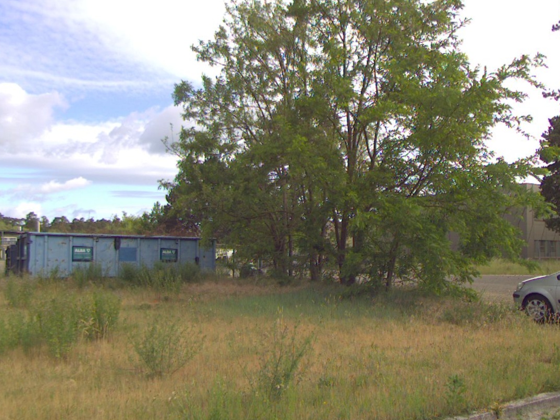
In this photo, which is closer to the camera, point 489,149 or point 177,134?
point 489,149

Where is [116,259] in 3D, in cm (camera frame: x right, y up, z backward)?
(-562, -163, -1766)

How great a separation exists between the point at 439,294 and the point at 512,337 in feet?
13.4

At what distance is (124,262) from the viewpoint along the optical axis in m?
16.3

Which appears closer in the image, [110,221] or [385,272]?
[385,272]

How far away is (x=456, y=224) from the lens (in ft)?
46.0

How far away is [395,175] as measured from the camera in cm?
1240

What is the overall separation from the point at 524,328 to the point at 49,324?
7597 mm

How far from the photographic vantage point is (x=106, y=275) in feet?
53.5

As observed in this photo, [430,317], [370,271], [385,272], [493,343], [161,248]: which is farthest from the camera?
[161,248]

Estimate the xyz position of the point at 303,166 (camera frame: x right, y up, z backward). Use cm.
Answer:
(51, 92, -1136)

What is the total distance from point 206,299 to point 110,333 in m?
3.55

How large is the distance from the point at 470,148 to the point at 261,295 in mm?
6010

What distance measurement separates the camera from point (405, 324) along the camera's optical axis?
9.46 meters

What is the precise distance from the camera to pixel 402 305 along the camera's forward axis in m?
11.5

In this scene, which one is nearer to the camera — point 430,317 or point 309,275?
point 430,317

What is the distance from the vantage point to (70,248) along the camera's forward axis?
16.8 meters

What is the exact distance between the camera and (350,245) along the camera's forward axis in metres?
14.1

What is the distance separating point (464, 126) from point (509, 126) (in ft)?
9.67

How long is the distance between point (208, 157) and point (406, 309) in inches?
290

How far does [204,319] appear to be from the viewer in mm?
10116

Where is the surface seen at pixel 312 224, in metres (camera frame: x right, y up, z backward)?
(0.90, -0.38, -14.13)

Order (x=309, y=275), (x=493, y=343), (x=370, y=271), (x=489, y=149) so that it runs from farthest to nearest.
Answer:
(x=309, y=275)
(x=489, y=149)
(x=370, y=271)
(x=493, y=343)
